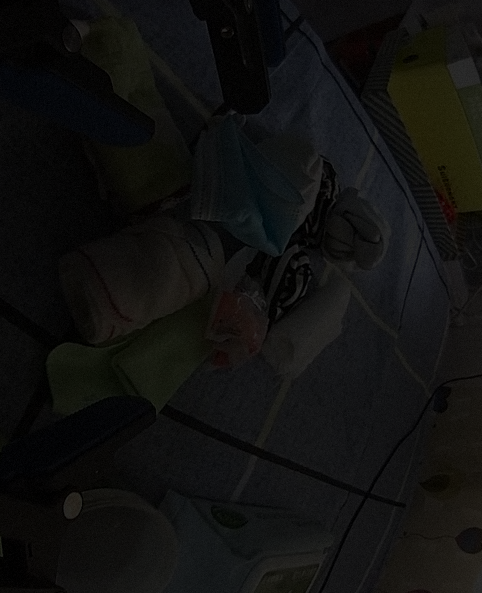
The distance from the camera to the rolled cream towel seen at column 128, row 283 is 6 in.
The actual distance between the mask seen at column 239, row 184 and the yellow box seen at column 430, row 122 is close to 17 in.
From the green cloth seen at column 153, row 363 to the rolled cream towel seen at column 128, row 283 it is 2 in.
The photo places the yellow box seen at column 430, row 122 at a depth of 17 in.
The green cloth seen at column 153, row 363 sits 7 in from the camera.
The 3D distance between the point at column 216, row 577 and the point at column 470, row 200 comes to 24 in.
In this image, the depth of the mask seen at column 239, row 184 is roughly 6 in.
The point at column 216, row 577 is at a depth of 6 in.
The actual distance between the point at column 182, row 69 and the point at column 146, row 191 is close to 4 in.
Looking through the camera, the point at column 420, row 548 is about 17 in away.
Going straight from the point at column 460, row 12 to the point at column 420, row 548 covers 47 in.
